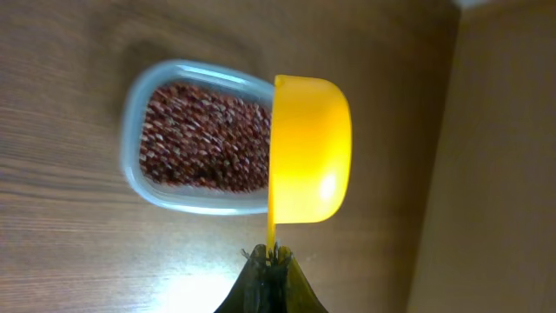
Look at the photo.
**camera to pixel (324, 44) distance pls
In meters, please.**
I'd estimate 0.378 m.

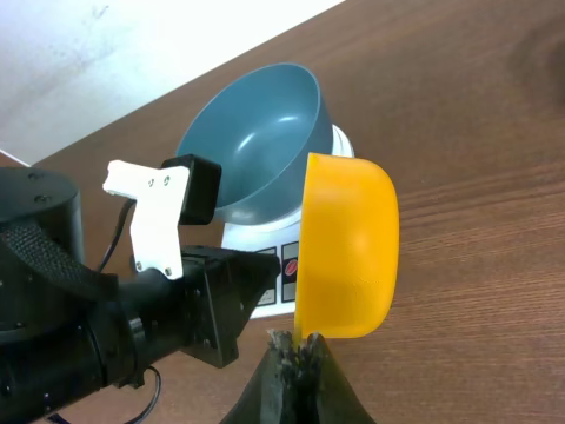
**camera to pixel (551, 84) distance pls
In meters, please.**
I'd estimate 0.320 m.

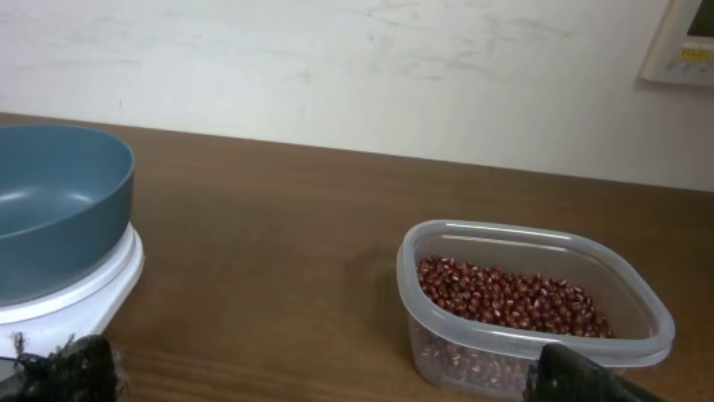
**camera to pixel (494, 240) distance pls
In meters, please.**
I'd estimate 0.339 m.

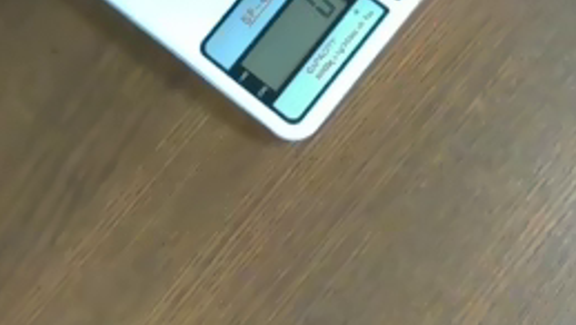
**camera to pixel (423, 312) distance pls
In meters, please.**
I'd estimate 0.315 m.

